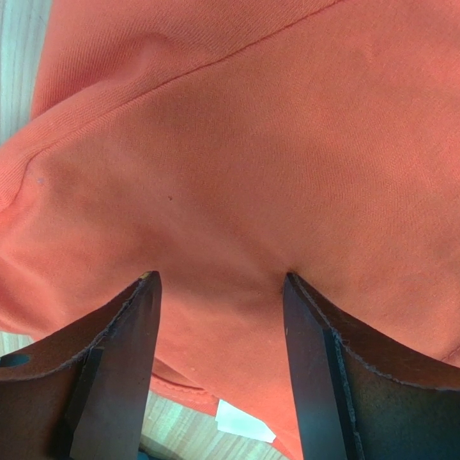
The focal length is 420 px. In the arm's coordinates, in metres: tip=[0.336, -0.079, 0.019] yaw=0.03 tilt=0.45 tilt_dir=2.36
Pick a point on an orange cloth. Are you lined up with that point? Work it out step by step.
Orange cloth: at (367, 144)
Spot straight below the gripper: (222, 286)
Offset right in the picture: about 0.040 m
Offset up in the picture: about 0.058 m
Picture right, in the arm's axes = (cos(yaw), sin(yaw)) = (cos(0.03), sin(0.03)) = (1.000, 0.030)
Picture up, in the arm's axes = (-sin(yaw), cos(yaw)) = (-0.030, 1.000)
Move = offset right * picture right + offset up * picture up = 0.040 * (1.000, 0.030) + 0.058 * (-0.030, 1.000) = (0.038, 0.059) m
Target = tip + move = (0.336, -0.079) + (0.038, 0.059) = (0.374, -0.020) m
Length of the move = sqrt(0.038^2 + 0.059^2) = 0.070 m
Lined up (within 0.02 m)? 0.070 >= 0.02, so no
